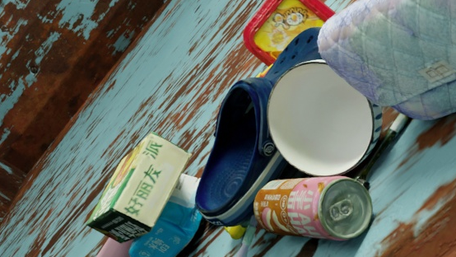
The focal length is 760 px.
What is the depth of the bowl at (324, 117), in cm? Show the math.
Opposite edges: (276, 83), (364, 159)
Physical size ≈ 11.8 cm
Apparent size = √((364 - 276)² + (159 - 83)²) = 116 px
Depth = focal length × physical size / apparent size = 760 × 11.8 / 116 = 77.3 cm
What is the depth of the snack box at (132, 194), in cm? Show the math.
Opposite edges: (166, 139), (111, 237)
Physical size ≈ 15.4 cm
Apparent size = √((166 - 111)² + (237 - 139)²) = 112 px
Depth = focal length × physical size / apparent size = 760 × 15.4 / 112 = 104.5 cm
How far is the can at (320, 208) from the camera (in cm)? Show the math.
Opposite edges: (253, 208), (372, 208)
Physical size ≈ 11.6 cm
Apparent size = 372 - 253 = 119 px
Depth = focal length × physical size / apparent size = 760 × 11.6 / 119 = 74.1 cm
